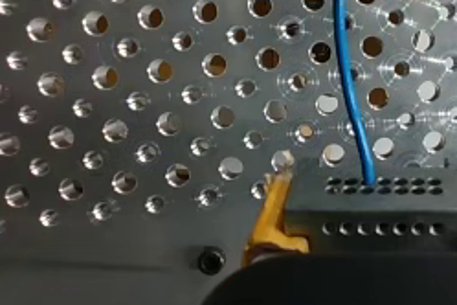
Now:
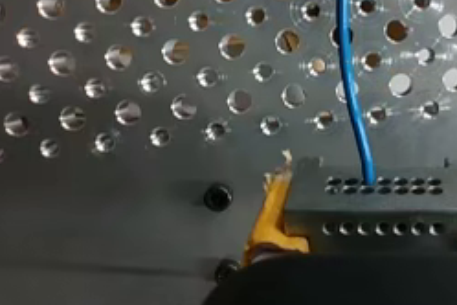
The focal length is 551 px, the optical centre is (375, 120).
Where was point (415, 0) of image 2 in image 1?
[395, 69]
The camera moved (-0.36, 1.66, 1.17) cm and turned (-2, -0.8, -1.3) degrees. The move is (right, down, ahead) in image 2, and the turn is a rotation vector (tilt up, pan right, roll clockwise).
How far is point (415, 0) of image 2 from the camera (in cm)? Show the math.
Same point in image 1: (395, 69)
Lens distortion: small
Corrected for the turn = (395, 69) rotated by (2, 0.8, 1.3) degrees = (404, 50)
Parallax in y = 50 − 0 = 50 px
Pixels from centre = 50 − 120 = -70 px
Depth = (focal length × move down − pixels from centre × move ahead) ÷ parallax = (551 × 1.66 − (-70) × 1.17) ÷ 50 = (914.66 − (-81.9)) ÷ 50 = 996.56 ÷ 50 = 19.9 cm
